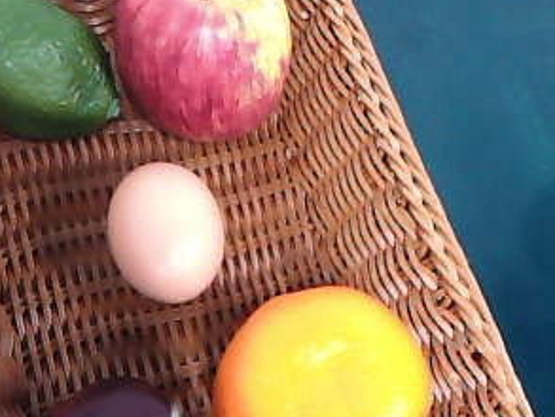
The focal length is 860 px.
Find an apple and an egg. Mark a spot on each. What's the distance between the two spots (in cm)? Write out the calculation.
Apple: pixel (201, 14), depth ≈ 32.4 cm
Egg: pixel (163, 217), depth ≈ 32.2 cm
Offset in the image plane ≈ 7.7 cm
Depth offset = 32.4 − 32.2 = 0.2 cm
Straight-line distance = √(offset in the image plane² + depth offset²) = √(7.7² + 0.2²) = 7.7 cm
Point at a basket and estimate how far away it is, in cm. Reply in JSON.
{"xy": [8, 311], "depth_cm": 33.5}
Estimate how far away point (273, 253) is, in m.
0.372
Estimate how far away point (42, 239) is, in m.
0.349
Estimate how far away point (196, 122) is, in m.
0.349
